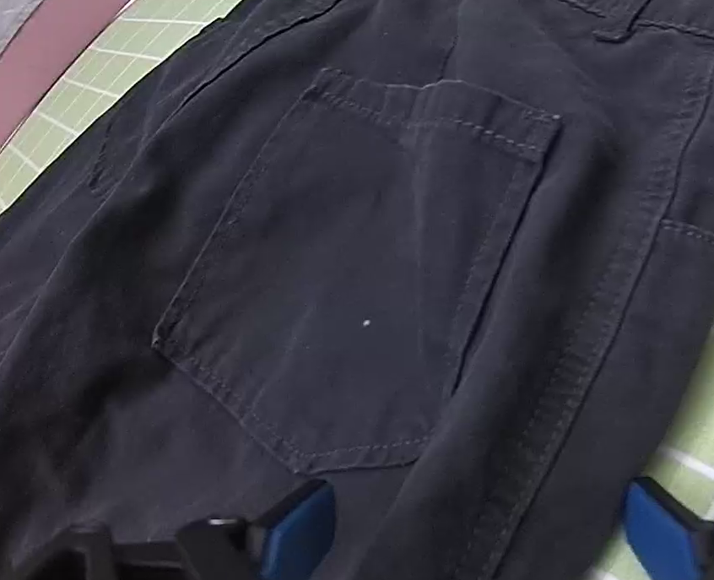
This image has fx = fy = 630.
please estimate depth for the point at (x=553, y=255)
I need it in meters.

0.160 m.

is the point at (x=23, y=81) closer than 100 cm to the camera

Yes.

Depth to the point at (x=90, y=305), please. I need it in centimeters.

22.9 cm.

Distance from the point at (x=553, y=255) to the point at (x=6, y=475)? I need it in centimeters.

22.0 cm.

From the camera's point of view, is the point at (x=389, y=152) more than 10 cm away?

Yes.

